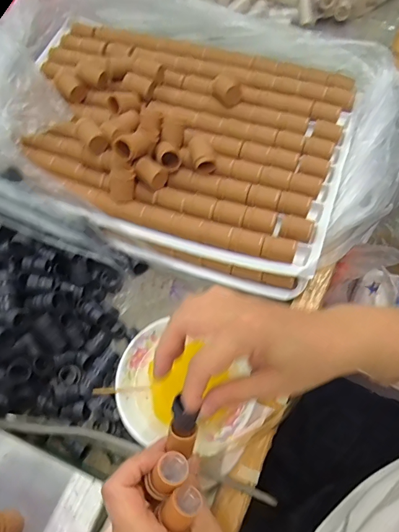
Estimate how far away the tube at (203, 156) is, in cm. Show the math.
Opposite edges: (198, 135), (206, 173)
True size ≈ 4.5 cm
Size in the image = √((206 - 198)² + (173 - 135)²) = 39 px
Focal length ≈ 410 px
Distance from the camera = focal length × true size / size in the image = 410 × 4.5 / 39 = 47.3 cm
